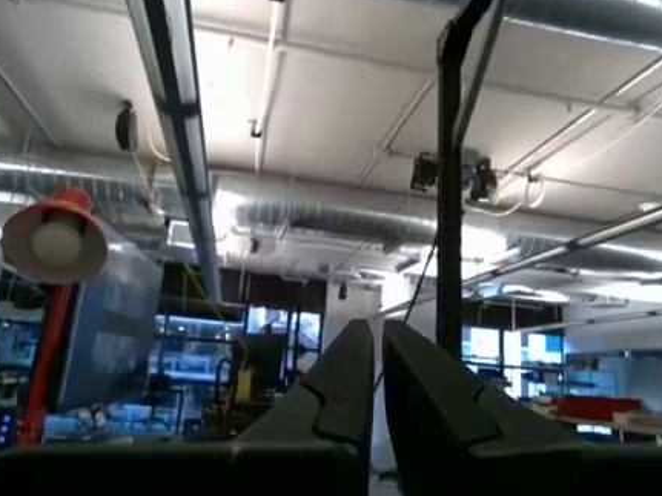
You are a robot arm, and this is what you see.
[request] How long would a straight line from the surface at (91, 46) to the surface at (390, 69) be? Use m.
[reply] 1.68m
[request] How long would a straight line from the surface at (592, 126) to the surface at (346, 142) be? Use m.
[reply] 1.51m
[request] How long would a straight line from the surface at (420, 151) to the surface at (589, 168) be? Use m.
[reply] 1.13m
